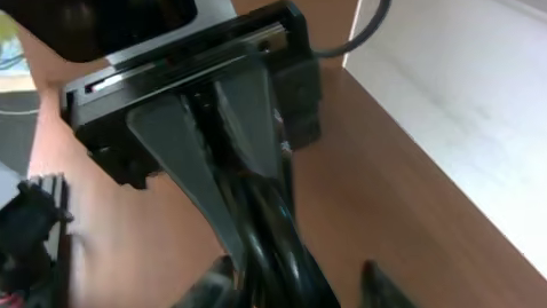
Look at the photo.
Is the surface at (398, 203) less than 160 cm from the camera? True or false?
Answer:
True.
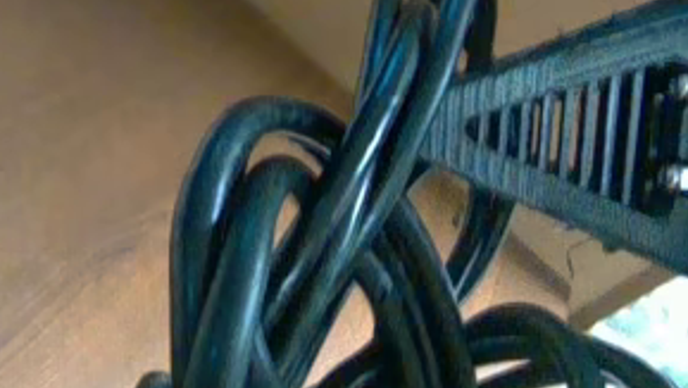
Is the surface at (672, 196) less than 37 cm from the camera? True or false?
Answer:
True.
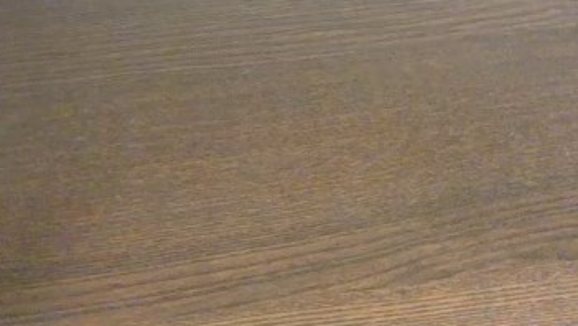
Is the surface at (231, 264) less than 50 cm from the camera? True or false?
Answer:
True.
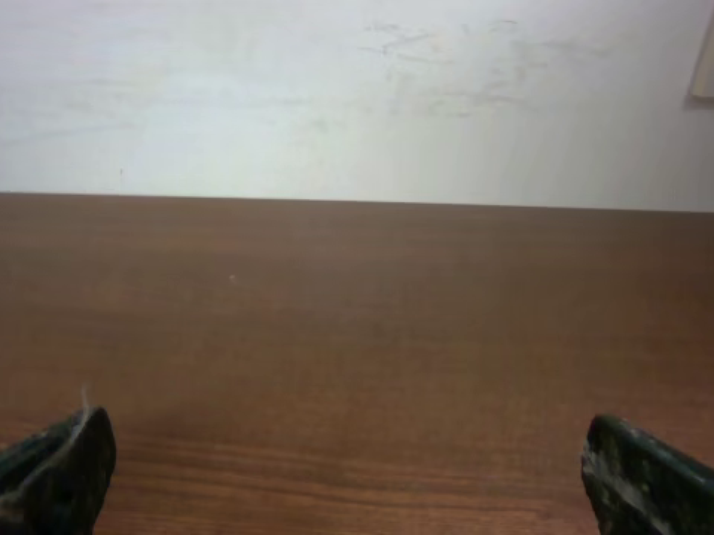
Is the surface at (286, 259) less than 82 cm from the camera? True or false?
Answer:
True.
